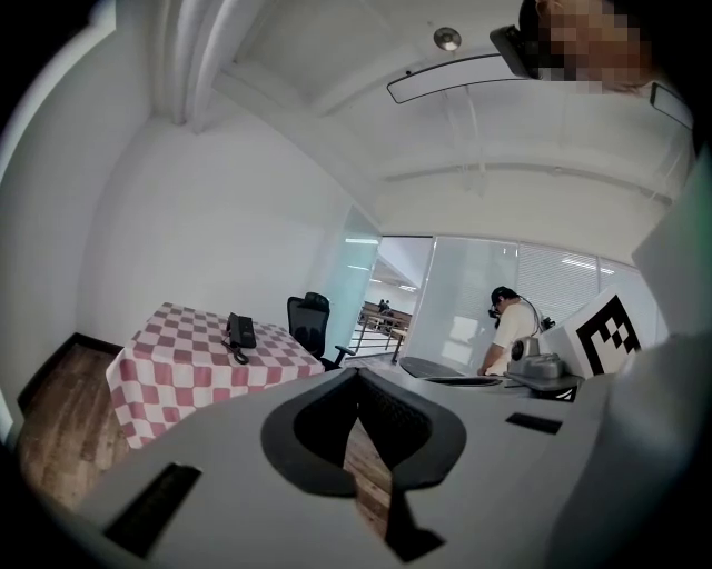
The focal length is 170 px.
What's the z-distance of the spot at pixel (359,342) from the camera in feet? 10.9 ft
Which is nearest the camera out of the black telephone near (239,331) and the spot at pixel (396,200)? The black telephone near (239,331)
camera to the spot at pixel (216,338) distance pls
In feet, please. 2.0 ft
